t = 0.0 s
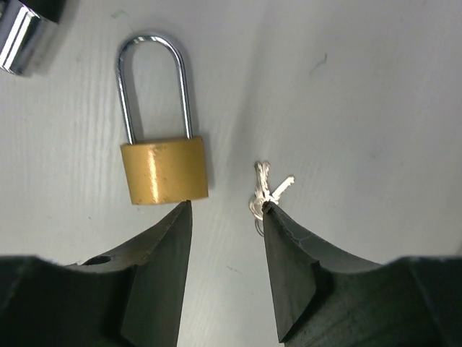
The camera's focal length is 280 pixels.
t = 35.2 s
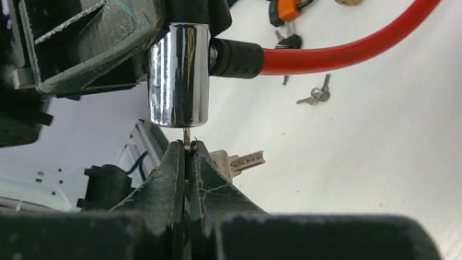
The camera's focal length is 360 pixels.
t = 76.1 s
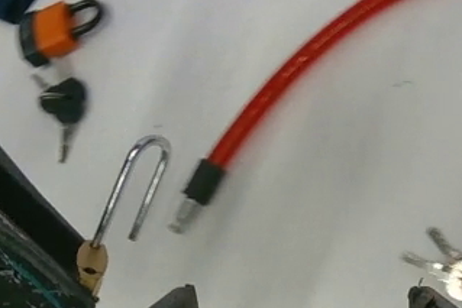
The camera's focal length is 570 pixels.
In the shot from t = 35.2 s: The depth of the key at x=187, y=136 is 13.9 centimetres.
